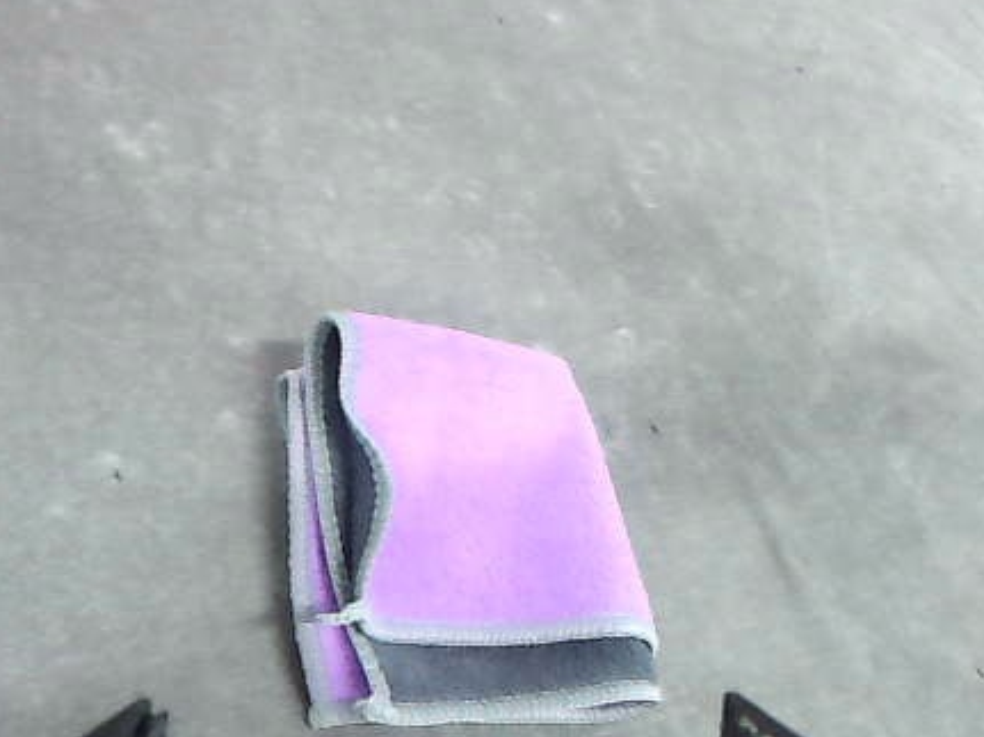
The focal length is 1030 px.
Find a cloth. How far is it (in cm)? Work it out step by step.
Location: (469, 587)
Edges: (458, 332), (479, 719)
Span in the image = √((479 - 458)² + (719 - 332)²) = 388 px
Physical span ≈ 13.4 cm
Depth = focal length · physical span / span in the image = 1030 · 13.4 / 388 = 35.6 cm
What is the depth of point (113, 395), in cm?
32.4
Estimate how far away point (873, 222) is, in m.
0.592
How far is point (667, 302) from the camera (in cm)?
47.2
